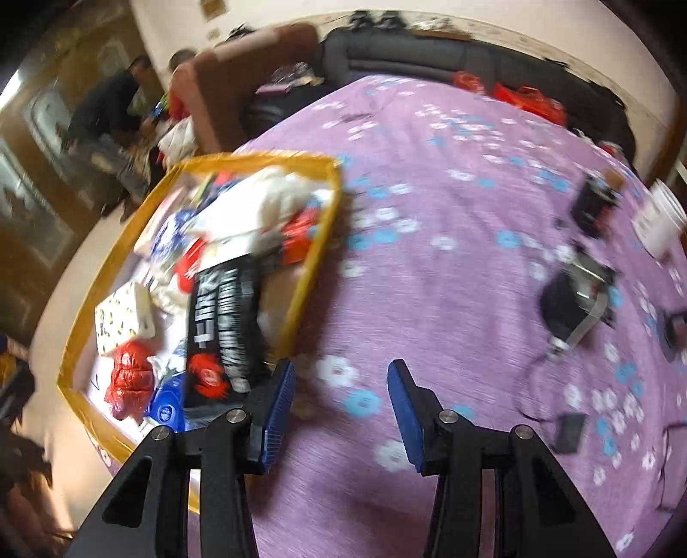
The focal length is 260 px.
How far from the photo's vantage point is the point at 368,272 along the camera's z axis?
0.735 feet

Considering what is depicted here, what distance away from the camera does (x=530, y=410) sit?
150 mm

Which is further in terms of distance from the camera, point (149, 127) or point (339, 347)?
point (149, 127)

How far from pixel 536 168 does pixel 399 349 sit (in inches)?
13.80

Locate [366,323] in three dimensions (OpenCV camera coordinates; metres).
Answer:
(0.021, 0.022, 0.202)

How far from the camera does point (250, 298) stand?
5.64 inches

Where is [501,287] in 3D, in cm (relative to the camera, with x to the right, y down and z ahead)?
(14.2, -0.7, 20.0)

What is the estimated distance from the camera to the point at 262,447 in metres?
0.07

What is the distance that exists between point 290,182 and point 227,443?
207mm

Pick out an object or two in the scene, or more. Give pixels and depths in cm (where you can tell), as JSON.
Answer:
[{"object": "black snack bag", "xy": [223, 317], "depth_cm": 13.6}, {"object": "white cup", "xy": [661, 223]}, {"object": "yellow-rimmed tray", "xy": [316, 253], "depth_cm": 18.6}, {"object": "red plastic bag", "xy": [129, 374], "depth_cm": 15.8}]

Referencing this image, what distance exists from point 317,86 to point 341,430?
1578mm

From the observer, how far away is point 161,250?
0.640 ft

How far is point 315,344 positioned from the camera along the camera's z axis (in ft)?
0.65

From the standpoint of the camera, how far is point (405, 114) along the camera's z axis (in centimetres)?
36.8

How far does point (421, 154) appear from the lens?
30.0 cm

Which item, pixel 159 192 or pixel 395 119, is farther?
pixel 395 119

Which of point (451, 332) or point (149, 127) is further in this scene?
point (149, 127)

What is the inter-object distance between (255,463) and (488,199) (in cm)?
31.2
